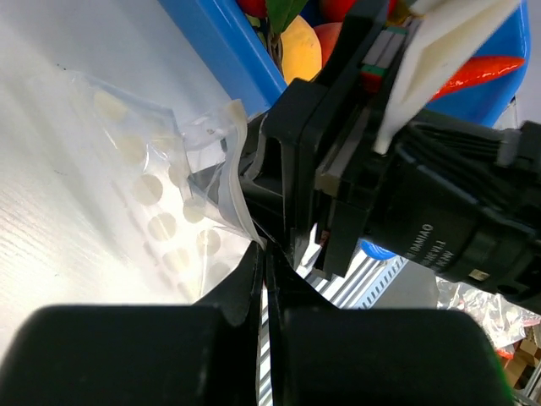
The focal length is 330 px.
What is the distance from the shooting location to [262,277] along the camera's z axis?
0.10m

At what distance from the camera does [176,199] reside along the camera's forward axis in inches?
12.24

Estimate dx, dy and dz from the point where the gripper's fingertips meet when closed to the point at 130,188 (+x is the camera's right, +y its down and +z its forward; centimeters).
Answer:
(-12.1, -3.5, 13.6)

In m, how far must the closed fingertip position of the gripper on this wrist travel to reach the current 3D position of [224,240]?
0.20

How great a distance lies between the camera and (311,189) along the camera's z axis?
0.10m

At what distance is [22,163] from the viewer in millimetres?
239

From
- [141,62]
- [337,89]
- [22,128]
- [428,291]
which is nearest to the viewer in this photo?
[337,89]

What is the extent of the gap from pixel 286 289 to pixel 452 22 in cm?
7.5

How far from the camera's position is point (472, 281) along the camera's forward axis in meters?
0.11

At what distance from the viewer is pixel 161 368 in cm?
3.1

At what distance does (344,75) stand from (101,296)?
0.29 m

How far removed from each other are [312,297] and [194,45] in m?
0.26

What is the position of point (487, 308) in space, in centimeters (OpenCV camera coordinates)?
(48.1, 22.8, 72.7)

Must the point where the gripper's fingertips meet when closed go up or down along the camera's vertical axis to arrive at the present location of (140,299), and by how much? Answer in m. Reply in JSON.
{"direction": "down", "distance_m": 0.070}

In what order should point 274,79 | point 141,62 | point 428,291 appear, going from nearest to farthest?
point 274,79 → point 141,62 → point 428,291

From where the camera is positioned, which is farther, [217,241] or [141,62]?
[217,241]

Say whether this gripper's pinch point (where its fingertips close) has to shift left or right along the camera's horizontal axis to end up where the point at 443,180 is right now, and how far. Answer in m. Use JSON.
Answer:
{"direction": "right", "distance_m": 0.055}

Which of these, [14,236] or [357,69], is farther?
[14,236]

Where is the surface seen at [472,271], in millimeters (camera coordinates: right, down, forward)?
(68, 22, 111)

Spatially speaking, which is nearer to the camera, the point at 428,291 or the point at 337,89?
the point at 337,89

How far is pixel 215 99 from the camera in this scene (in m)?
0.31

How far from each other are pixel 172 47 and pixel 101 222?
161 millimetres

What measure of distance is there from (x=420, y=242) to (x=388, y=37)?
0.229 ft

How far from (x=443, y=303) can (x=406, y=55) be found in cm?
69.8

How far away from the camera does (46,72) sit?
235mm

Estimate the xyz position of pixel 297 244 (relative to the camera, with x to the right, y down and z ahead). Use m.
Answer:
(0.010, 0.015, 0.132)

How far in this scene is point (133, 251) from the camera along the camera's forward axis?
300 millimetres
